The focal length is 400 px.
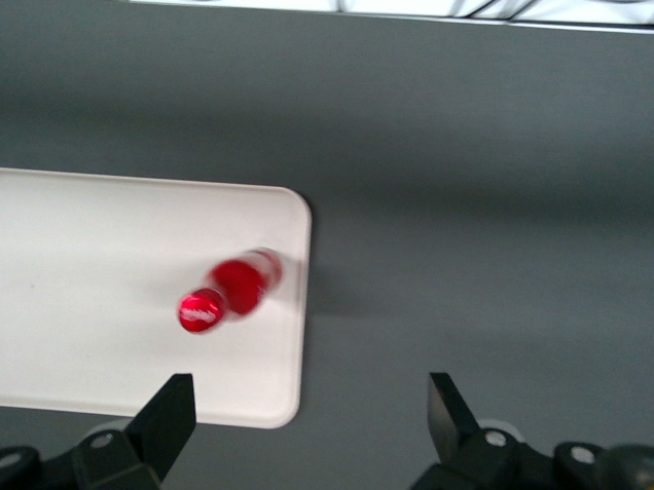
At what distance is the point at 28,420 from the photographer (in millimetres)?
461

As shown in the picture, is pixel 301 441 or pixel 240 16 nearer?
pixel 240 16

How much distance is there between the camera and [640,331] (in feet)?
1.454

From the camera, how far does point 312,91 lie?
430 millimetres

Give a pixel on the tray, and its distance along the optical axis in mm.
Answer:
(101, 255), 445 mm

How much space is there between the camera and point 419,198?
0.436m

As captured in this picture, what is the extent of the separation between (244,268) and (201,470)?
29.9 cm

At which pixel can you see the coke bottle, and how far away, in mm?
(231, 290), 291 mm

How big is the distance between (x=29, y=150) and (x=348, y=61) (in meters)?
0.366

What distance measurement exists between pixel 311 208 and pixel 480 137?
0.202m

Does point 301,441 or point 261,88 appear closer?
point 261,88

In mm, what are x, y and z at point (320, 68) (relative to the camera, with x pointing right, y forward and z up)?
(-7, 428, 192)

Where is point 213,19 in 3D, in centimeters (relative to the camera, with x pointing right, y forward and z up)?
(-12.3, 42.7, 24.5)

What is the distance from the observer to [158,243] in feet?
1.453

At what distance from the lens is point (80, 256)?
1.461ft

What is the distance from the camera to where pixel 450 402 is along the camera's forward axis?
4.47 inches

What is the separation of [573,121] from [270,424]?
1.573ft

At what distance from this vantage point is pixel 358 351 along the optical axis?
450 mm
